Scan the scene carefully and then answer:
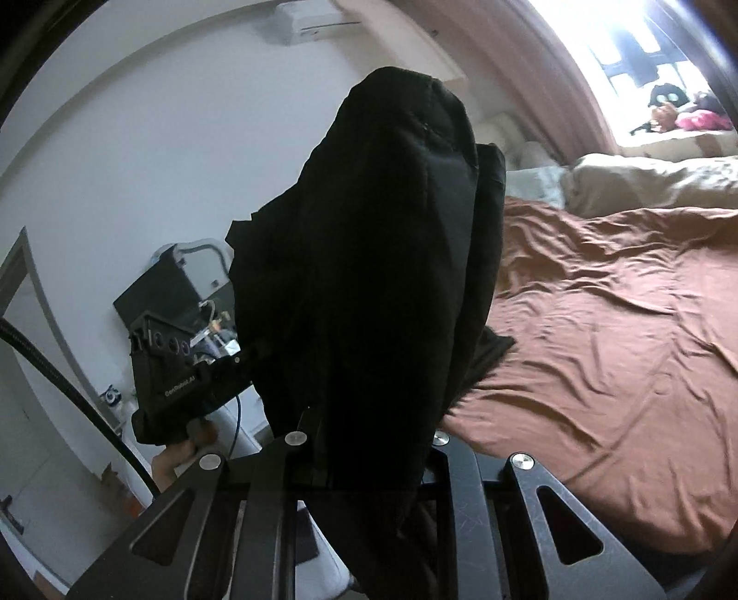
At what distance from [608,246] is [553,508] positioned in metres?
0.930

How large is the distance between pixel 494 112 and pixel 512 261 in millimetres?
1097

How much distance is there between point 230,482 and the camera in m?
0.061

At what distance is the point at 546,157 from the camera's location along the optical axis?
1210 millimetres

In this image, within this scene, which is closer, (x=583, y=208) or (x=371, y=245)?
(x=371, y=245)

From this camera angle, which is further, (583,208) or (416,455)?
(583,208)

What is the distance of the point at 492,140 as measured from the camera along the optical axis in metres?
1.424

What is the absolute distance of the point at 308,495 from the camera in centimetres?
6.6

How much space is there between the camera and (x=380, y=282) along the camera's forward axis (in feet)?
0.238

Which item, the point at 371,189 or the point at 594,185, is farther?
the point at 594,185

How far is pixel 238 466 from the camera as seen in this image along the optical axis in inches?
2.67

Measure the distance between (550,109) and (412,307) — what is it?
5.473 ft

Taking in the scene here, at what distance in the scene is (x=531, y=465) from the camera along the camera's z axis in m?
0.060

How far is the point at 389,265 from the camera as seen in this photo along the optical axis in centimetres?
7.2

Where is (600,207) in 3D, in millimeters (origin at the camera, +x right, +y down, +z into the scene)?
(878, -395, 758)

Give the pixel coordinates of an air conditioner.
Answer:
(313, 20)

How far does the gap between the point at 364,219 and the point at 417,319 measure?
0.029m

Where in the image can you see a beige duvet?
[646, 184]

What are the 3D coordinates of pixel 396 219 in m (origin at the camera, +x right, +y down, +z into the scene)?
(0.008, -0.024, 0.070)
